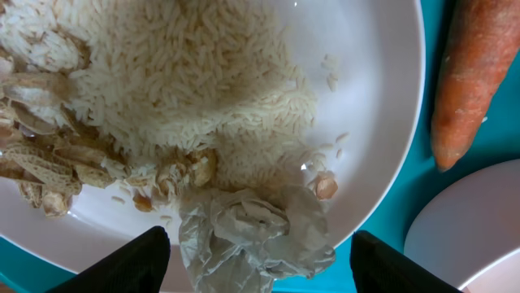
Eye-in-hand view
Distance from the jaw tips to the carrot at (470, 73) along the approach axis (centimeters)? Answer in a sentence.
The gripper's remaining advance to be level with the carrot at (470, 73) is 2.0 centimeters.
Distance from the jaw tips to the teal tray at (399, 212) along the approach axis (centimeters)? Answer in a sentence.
The gripper's remaining advance to be level with the teal tray at (399, 212) is 4.0 centimeters.
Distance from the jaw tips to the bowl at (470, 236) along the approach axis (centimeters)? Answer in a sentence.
The gripper's remaining advance to be level with the bowl at (470, 236) is 0.8 centimeters.
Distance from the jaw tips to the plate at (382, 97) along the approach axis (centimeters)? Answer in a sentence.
The gripper's remaining advance to be level with the plate at (382, 97) is 2.7 centimeters.
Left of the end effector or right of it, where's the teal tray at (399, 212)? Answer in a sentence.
The teal tray at (399, 212) is positioned to the gripper's right.
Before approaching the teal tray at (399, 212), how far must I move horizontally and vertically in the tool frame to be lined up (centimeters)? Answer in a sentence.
To line the gripper up with the teal tray at (399, 212) in its own frame, it should move 7.5 centimeters to the right and 2.1 centimeters down.
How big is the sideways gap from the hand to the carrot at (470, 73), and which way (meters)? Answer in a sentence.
The left/right gap between the gripper fingers and the carrot at (470, 73) measures 0.072 meters to the right.
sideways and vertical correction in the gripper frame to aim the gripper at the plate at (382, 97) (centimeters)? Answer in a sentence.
The in-plane displacement from the gripper axis to the plate at (382, 97) amounts to 4.7 centimeters to the right and 4.5 centimeters up.
